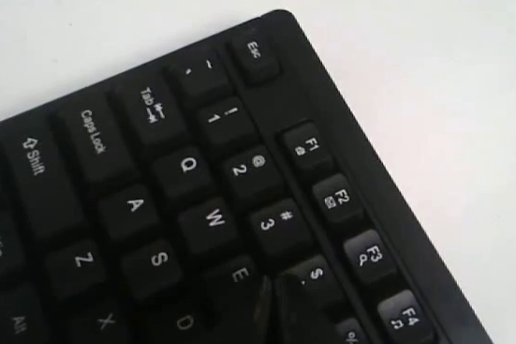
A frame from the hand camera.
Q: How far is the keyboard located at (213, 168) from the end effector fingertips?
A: ~5.3 cm
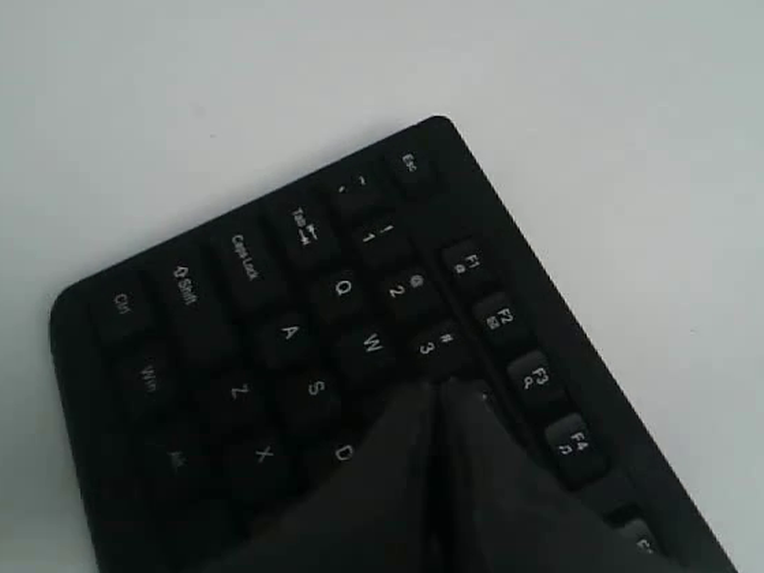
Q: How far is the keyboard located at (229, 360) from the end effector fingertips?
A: ~9.1 cm
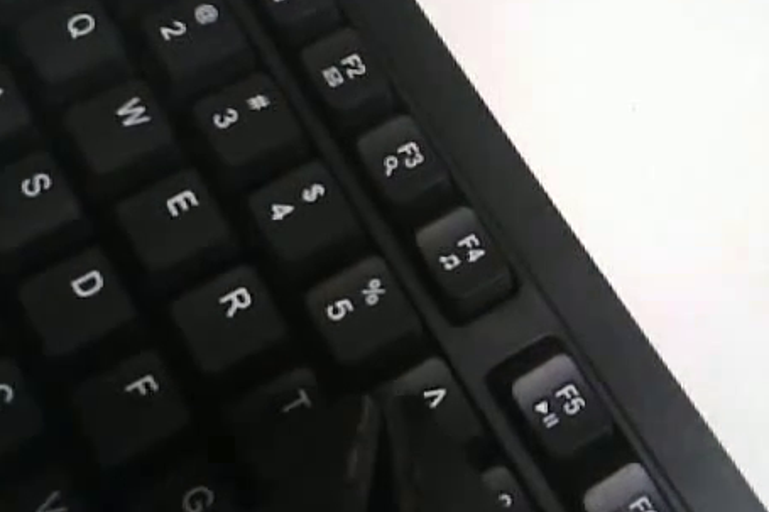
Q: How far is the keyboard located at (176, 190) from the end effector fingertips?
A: ~6.0 cm
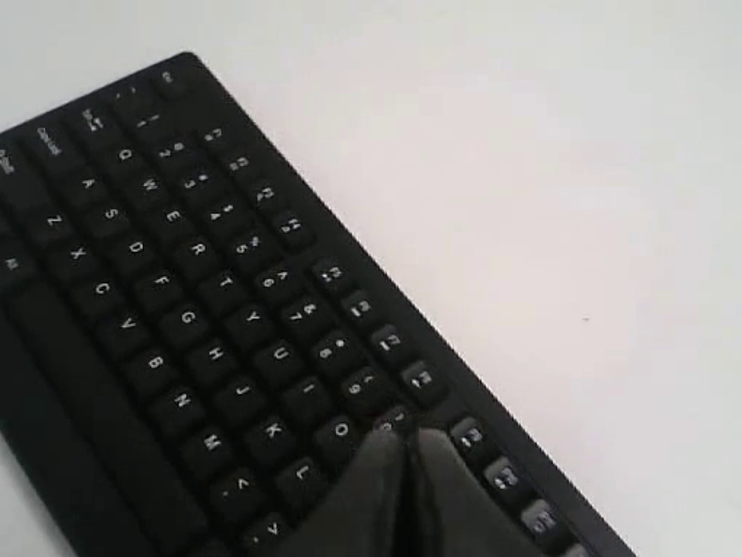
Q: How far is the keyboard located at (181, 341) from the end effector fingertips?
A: ~16.9 cm
